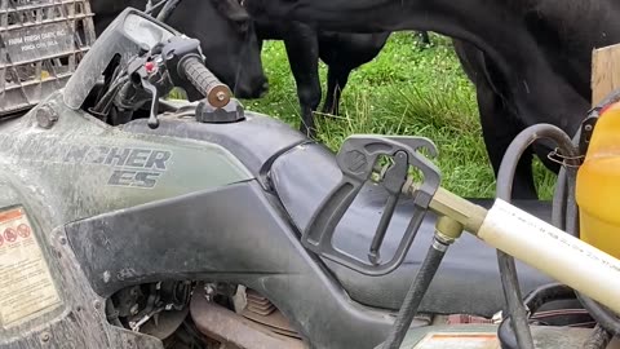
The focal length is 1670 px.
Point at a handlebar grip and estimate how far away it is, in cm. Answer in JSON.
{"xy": [206, 82], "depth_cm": 253.0}
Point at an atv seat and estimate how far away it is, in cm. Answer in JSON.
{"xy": [358, 230], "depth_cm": 244.3}
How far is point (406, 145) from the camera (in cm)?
222.6
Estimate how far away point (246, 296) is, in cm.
257.2
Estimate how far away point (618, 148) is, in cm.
220.3
